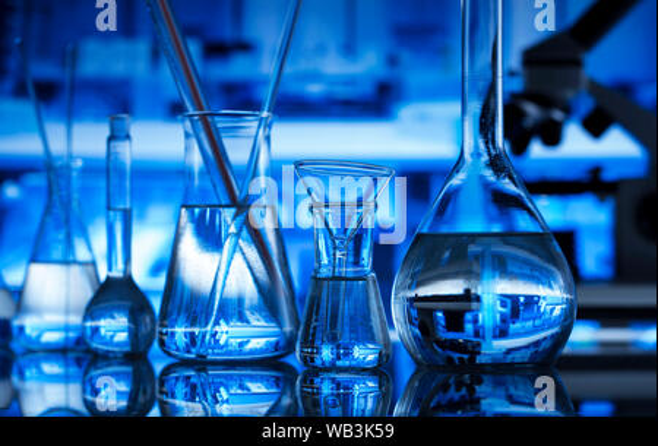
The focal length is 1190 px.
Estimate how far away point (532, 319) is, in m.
0.620
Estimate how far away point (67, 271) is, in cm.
76.2
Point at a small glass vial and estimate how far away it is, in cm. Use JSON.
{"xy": [119, 290], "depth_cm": 71.4}
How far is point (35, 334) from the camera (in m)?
0.748
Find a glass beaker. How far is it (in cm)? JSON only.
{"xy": [246, 280], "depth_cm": 67.8}
